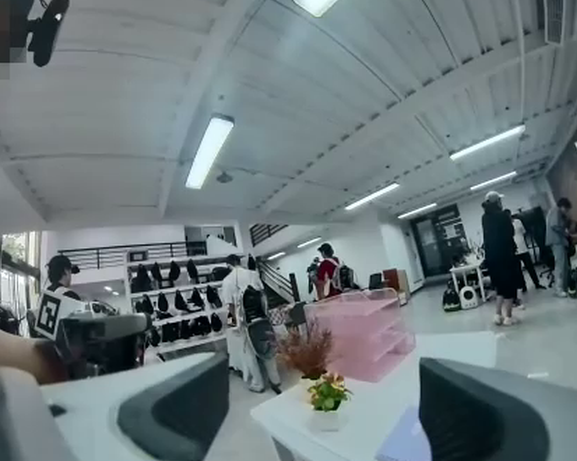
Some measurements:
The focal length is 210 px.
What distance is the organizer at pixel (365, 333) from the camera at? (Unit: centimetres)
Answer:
Roughly 57.9 cm.
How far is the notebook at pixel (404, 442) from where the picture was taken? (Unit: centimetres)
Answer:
Roughly 26.8 cm.
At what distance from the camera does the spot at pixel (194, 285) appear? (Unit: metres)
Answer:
Roughly 2.974 m.
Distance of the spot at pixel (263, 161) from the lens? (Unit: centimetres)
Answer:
Roughly 299.1 cm.
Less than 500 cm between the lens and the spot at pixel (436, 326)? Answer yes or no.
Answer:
Yes.
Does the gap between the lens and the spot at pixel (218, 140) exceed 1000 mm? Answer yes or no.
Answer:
Yes.
